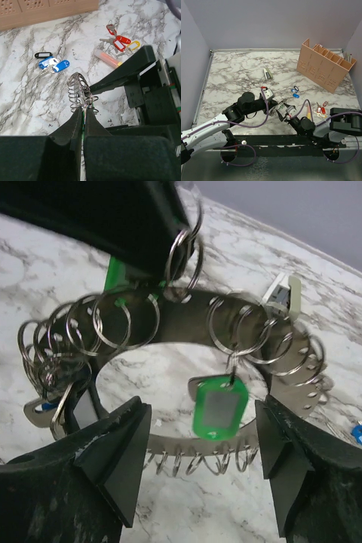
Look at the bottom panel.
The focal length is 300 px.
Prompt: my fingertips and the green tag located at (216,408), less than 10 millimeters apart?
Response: No.

